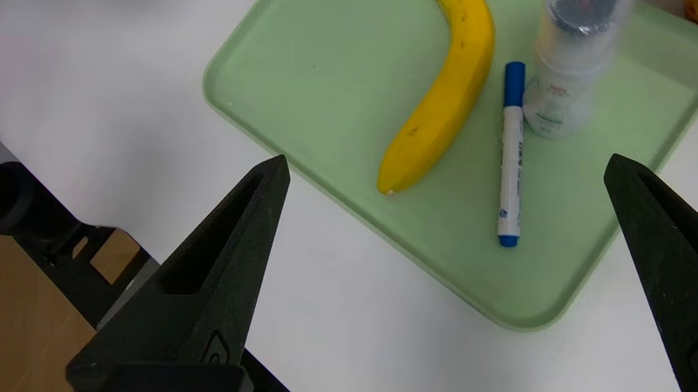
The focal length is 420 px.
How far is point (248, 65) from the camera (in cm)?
40.0
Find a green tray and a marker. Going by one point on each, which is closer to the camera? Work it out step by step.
Green tray: at (325, 66), depth: about 38.2 cm
Marker: at (516, 67), depth: about 32.5 cm
Depths: 32.5 < 38.2
Answer: marker
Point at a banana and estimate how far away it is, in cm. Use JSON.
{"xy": [430, 129], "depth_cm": 30.9}
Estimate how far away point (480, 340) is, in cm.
30.4
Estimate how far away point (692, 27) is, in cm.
30.8
